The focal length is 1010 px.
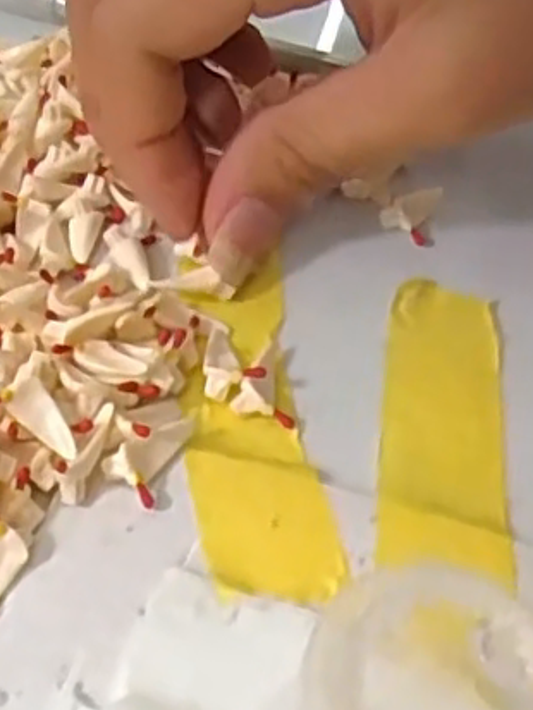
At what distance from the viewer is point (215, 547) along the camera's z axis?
154 millimetres

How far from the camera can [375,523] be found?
6.24 inches

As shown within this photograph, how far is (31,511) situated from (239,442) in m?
0.035

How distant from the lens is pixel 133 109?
173 mm

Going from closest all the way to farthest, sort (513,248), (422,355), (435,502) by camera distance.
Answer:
1. (435,502)
2. (422,355)
3. (513,248)

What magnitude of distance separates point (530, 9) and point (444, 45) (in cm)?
1.4

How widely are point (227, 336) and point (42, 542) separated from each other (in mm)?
52

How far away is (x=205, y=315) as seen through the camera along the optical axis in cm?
18.6

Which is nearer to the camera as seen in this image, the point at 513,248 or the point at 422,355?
the point at 422,355

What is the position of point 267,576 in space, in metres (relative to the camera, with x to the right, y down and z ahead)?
(0.000, 0.031, 0.151)

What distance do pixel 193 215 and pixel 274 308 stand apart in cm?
2.3

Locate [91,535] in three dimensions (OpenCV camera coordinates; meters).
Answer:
(-0.026, 0.027, 0.155)

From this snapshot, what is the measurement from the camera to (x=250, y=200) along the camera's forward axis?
186mm

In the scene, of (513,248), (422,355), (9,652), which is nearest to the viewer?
(9,652)

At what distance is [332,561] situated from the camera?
153 mm

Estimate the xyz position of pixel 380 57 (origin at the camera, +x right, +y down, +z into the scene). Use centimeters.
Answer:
(1.9, -5.0, 16.7)

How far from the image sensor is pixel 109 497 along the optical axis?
159 millimetres

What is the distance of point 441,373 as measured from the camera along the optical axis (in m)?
0.183

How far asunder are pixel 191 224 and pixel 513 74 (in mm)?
64

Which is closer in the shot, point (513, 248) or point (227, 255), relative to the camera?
point (227, 255)

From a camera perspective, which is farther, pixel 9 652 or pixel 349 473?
pixel 349 473

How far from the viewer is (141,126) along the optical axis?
176 mm

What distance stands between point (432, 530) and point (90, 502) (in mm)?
52
